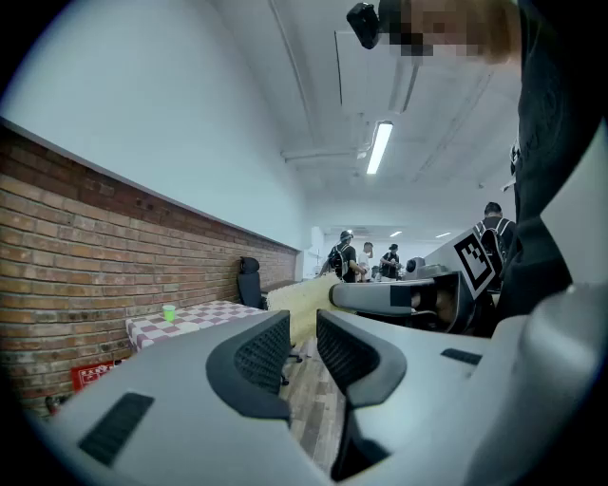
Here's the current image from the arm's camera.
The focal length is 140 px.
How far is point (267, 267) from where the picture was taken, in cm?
210.6 cm.

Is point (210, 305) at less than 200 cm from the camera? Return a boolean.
True

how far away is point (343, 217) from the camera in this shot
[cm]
353.1 cm.

